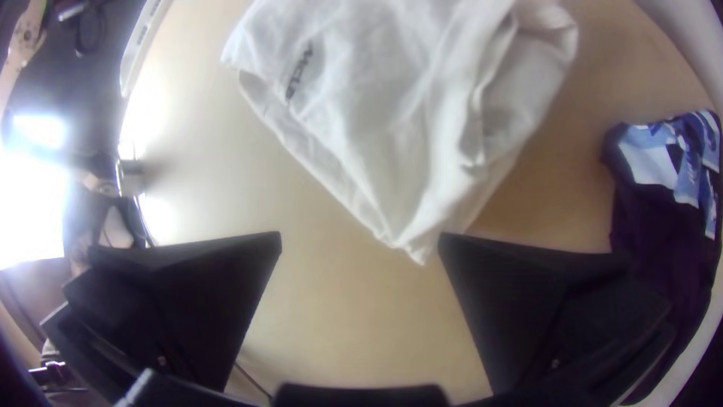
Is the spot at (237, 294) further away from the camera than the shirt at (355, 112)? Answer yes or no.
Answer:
no
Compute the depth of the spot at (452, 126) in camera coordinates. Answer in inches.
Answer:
approx. 5.8 in
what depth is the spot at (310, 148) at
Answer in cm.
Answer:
approx. 22.3 cm
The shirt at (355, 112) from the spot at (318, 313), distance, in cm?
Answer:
approx. 21.5 cm
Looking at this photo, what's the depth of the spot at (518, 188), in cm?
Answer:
approx. 18.0 cm
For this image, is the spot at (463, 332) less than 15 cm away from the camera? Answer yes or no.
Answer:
no
